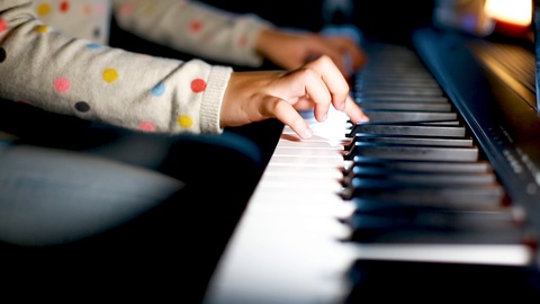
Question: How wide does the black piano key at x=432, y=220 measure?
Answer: Something like 1.0cm.

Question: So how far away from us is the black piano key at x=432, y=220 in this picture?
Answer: 33.8cm or so.

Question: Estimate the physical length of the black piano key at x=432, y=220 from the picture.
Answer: I'd guess 8.5cm.

